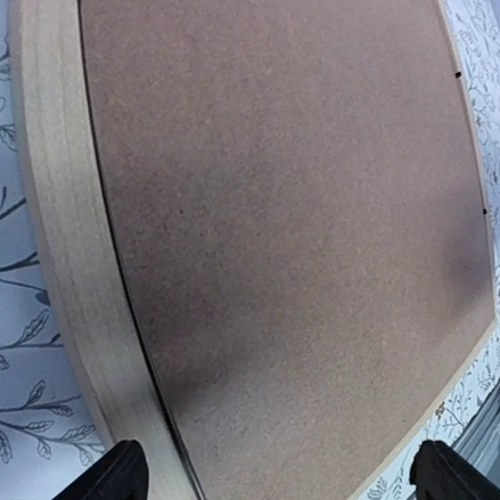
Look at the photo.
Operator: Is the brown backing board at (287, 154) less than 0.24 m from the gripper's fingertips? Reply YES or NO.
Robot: YES
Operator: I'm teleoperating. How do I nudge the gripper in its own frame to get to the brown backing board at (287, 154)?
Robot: right: 0.002 m, up: 0.064 m, forward: 0.089 m
